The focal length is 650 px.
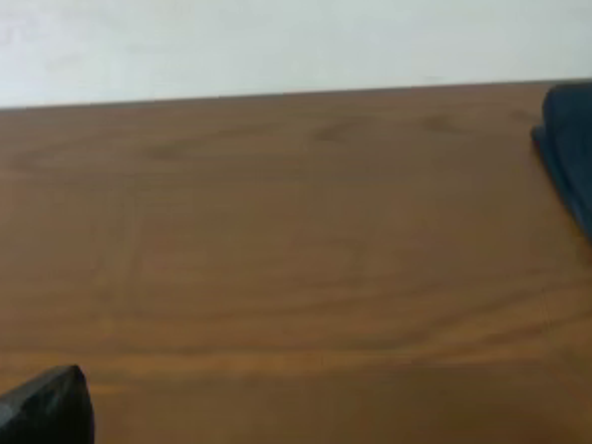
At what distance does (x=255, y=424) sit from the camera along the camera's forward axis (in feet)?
0.991

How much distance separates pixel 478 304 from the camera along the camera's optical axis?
347 millimetres

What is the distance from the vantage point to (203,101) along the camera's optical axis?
59.9cm

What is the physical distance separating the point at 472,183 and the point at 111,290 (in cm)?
24.1

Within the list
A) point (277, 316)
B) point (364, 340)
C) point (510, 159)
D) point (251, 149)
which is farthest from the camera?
point (251, 149)

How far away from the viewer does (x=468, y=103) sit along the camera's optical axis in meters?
0.550

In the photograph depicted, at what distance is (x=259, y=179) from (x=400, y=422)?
23.4 cm

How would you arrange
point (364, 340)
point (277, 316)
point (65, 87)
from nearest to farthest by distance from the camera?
point (364, 340) → point (277, 316) → point (65, 87)

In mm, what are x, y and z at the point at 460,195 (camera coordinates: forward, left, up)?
(436, -113, 18)

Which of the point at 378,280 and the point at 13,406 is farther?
the point at 378,280

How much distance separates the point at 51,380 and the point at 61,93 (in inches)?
22.05

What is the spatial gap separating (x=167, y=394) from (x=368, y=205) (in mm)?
182

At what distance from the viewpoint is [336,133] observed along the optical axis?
0.529 metres

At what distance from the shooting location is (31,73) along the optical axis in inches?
23.77

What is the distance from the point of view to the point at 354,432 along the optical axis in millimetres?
291

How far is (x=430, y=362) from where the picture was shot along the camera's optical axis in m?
0.318

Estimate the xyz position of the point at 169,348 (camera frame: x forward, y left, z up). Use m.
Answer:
(0.349, 0.062, -0.063)

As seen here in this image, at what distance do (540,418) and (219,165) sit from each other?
0.996ft

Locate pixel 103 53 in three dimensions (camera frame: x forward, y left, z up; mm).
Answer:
(587, 163, 146)

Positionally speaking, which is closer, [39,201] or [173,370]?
[173,370]

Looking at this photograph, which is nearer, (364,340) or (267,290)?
(364,340)

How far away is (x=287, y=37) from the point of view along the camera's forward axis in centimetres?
56.5

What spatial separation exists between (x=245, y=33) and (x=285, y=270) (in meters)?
0.261
